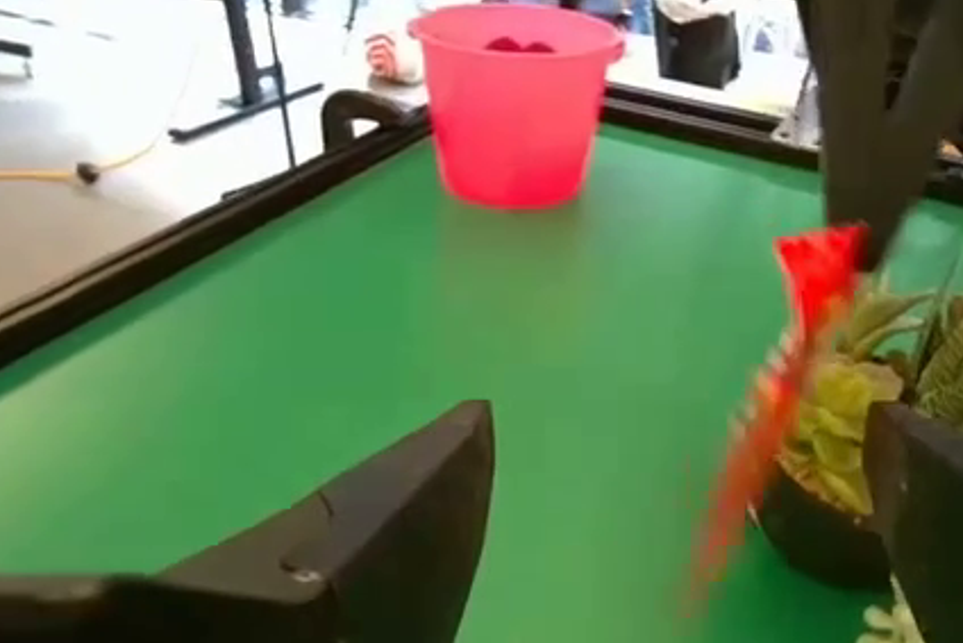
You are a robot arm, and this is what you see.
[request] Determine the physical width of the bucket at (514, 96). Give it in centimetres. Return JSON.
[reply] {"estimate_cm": 11.9}
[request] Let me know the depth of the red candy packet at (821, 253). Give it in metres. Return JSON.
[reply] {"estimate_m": 0.127}
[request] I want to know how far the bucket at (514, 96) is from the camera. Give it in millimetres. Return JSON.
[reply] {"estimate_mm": 482}
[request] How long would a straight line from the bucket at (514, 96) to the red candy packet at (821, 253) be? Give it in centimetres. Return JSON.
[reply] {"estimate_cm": 38.7}
